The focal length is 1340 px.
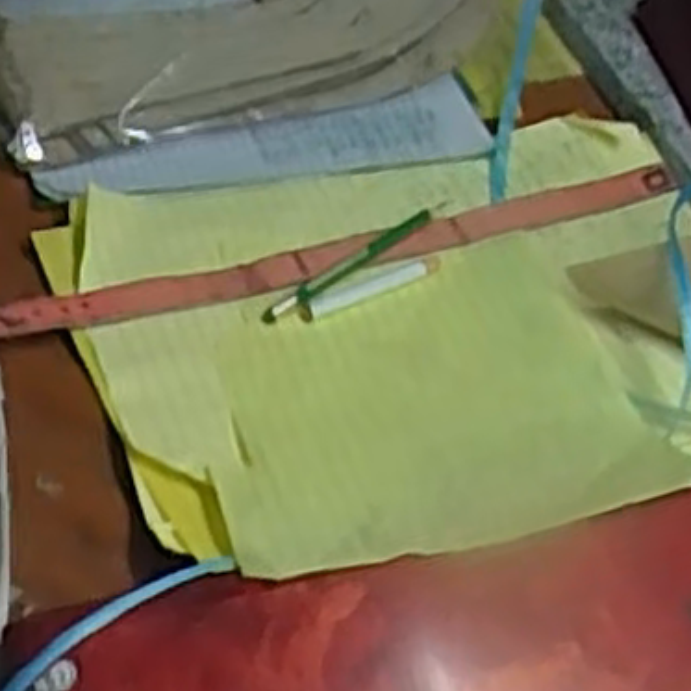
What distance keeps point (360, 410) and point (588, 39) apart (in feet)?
1.211

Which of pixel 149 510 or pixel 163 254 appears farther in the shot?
pixel 163 254

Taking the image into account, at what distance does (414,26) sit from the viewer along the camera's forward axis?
78.6cm

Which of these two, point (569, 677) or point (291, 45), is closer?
point (569, 677)

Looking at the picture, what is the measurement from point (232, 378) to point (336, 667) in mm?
153

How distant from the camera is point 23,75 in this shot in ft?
2.264

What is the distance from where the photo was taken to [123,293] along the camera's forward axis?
61.7 centimetres

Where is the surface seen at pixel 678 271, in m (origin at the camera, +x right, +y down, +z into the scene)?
(0.156, -0.035, 0.631)

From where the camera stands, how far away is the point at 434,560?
513mm

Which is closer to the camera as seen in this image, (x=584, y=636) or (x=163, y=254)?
(x=584, y=636)

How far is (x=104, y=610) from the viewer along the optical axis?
0.481 m

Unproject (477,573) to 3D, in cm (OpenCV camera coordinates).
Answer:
(4.9, 8.5, 51.2)

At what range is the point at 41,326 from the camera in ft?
1.953

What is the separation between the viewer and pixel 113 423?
0.567 m

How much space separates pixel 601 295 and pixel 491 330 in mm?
58

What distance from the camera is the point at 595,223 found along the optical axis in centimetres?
71.9

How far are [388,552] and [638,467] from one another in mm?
123

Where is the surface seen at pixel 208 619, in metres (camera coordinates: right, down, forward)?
(-0.049, 0.098, 0.487)

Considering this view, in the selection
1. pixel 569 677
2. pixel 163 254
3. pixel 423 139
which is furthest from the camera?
pixel 423 139

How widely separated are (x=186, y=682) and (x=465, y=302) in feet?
0.846

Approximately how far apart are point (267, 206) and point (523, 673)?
284 millimetres

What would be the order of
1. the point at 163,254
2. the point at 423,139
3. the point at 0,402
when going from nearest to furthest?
the point at 0,402 → the point at 163,254 → the point at 423,139

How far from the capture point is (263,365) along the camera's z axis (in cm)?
59.8
